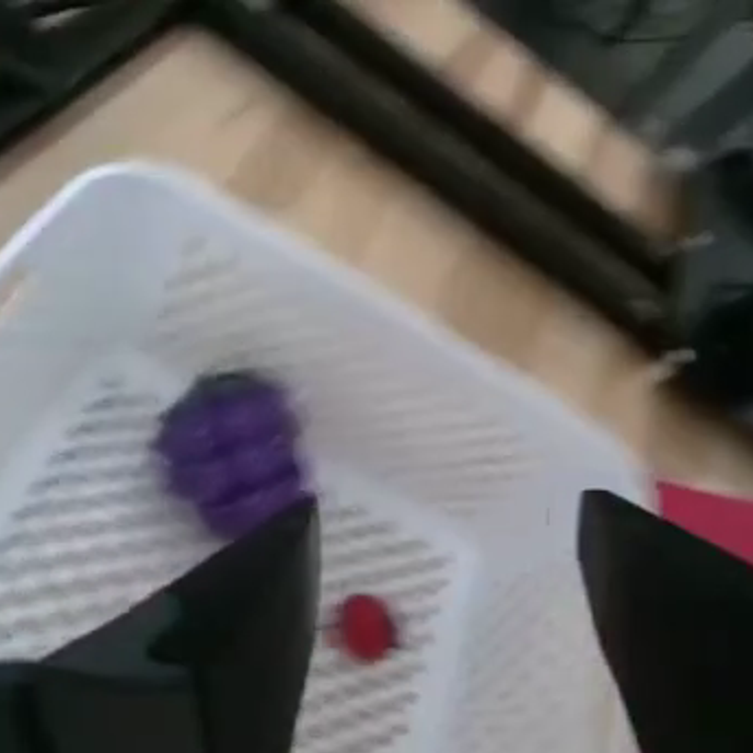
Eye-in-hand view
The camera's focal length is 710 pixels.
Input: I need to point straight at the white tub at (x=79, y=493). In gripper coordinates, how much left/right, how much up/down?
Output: You'd move 108 millimeters to the left and 50 millimeters down.
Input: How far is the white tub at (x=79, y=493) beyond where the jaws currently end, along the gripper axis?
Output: Around 107 millimeters to go.
